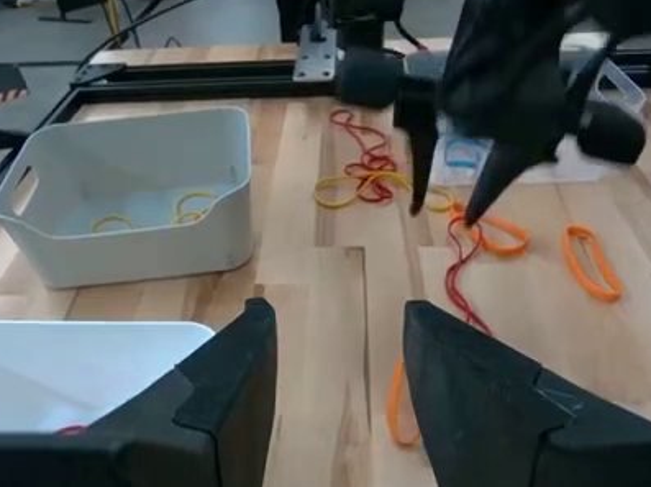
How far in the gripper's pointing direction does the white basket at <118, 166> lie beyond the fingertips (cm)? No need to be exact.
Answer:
The white basket at <118, 166> is 40 centimetres ahead.
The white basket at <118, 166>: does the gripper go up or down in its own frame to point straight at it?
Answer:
Shift down.
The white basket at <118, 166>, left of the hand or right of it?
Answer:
For the white basket at <118, 166>, it's left.
